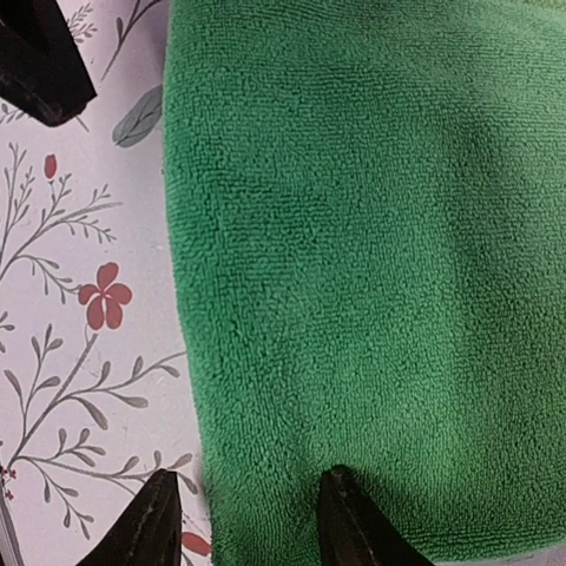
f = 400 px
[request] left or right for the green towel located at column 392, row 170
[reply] Pretty sure it's right.
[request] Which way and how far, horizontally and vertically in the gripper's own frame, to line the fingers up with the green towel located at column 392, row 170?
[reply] The gripper should go 32 mm right and 74 mm up.
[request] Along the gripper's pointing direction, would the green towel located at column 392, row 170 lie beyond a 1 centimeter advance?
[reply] Yes
